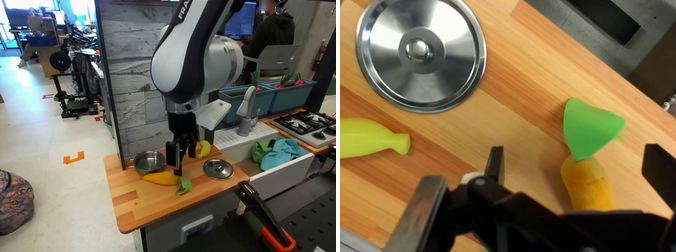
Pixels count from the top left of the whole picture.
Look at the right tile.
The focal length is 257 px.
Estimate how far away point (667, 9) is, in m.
0.818
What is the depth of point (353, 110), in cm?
21.1
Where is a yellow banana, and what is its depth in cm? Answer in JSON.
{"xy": [353, 140], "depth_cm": 19.3}
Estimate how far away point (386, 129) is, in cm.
20.6
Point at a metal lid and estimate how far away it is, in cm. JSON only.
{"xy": [421, 76], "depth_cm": 20.7}
